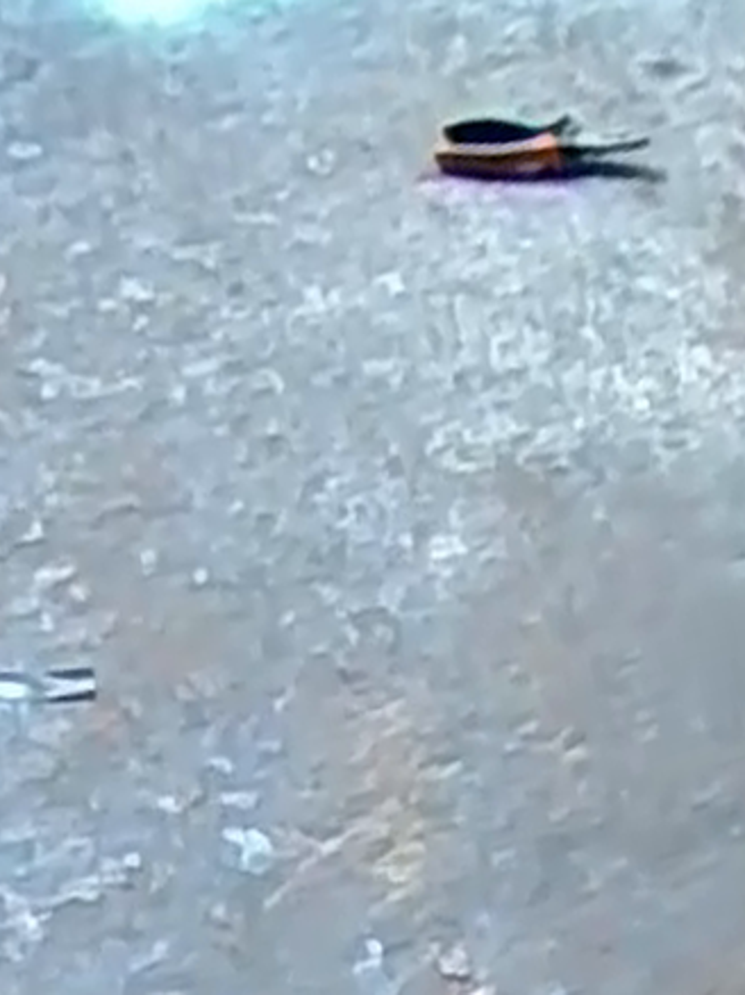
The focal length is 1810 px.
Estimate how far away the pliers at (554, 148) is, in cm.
136.1
